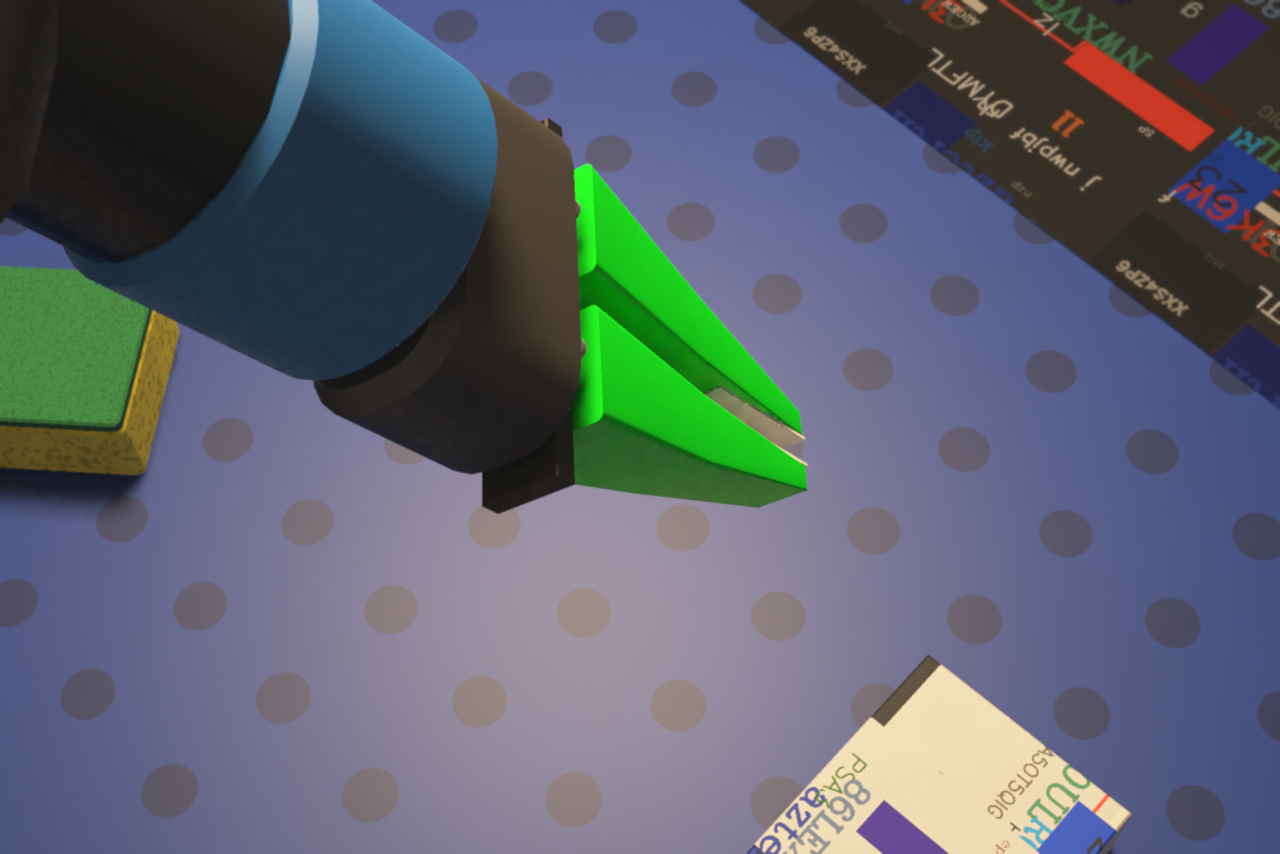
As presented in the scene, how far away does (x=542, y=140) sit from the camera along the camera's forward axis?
39.2cm

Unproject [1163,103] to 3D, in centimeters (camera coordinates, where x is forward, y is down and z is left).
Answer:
(170.9, -29.3, -47.4)

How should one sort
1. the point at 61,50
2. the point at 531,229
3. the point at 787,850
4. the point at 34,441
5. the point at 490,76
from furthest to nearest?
the point at 490,76 → the point at 34,441 → the point at 787,850 → the point at 531,229 → the point at 61,50

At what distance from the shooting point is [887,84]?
173.1 cm

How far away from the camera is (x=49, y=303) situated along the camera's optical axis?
747 mm

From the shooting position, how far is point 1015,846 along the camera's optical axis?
0.627m

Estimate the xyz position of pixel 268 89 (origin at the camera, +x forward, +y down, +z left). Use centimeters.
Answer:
(31.2, -5.6, 6.1)

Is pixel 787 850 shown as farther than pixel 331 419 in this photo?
No

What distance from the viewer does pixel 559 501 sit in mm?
741

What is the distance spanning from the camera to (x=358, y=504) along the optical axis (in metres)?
0.743

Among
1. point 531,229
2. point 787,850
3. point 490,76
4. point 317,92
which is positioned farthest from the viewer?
point 490,76

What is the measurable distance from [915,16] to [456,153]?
4.918 ft

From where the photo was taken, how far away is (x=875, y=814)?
0.634 meters

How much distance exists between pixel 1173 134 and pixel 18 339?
1.216m

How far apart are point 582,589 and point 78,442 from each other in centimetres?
20.4

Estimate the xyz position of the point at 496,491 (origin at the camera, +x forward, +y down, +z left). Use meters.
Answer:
(0.385, 0.013, 0.029)

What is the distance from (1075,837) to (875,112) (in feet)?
1.139

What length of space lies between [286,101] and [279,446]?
458mm

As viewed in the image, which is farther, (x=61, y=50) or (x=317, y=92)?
(x=317, y=92)

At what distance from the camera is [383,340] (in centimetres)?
34.6

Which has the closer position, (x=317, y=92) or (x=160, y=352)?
(x=317, y=92)

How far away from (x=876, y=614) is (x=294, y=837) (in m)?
0.229

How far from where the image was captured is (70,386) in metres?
0.727
